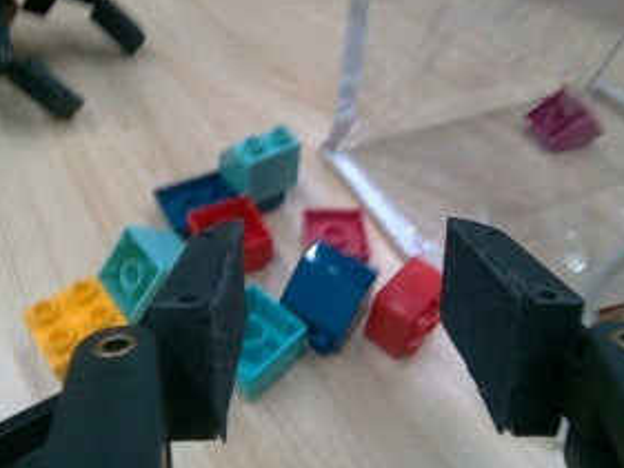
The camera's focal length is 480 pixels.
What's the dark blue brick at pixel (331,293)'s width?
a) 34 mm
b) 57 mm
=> a
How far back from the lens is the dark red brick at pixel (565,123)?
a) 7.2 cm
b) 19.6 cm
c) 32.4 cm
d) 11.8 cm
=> c
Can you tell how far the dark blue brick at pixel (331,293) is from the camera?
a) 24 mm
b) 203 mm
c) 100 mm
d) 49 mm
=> b
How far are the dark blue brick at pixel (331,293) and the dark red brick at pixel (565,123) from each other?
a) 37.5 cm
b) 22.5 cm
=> b
